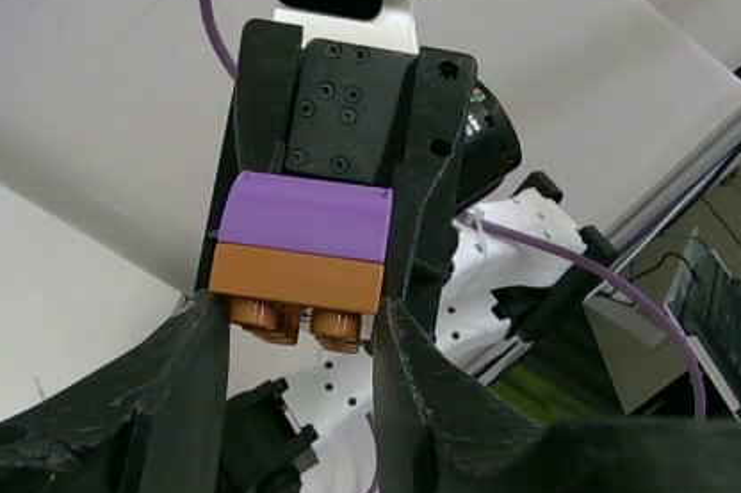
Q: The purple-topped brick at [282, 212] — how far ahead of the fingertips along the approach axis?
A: roughly 0.009 m
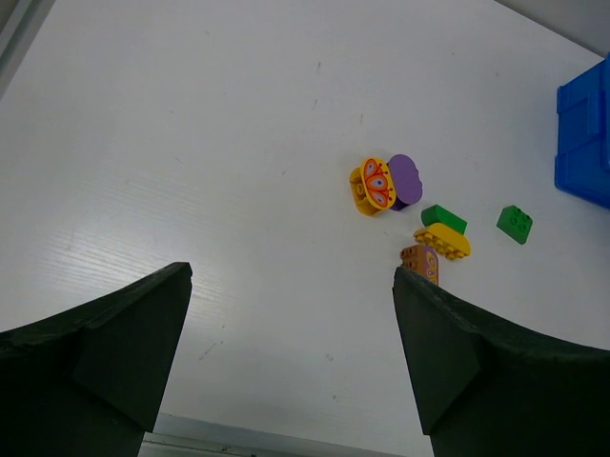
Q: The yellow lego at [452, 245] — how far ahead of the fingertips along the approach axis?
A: roughly 0.189 m
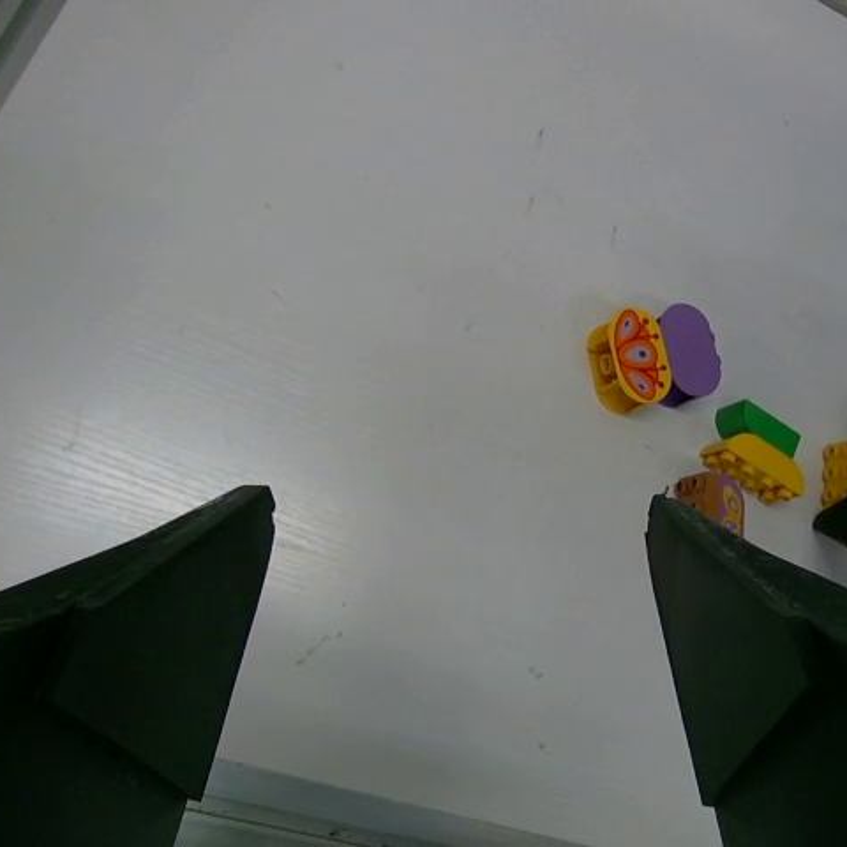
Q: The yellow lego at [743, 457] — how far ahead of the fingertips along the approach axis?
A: roughly 0.185 m
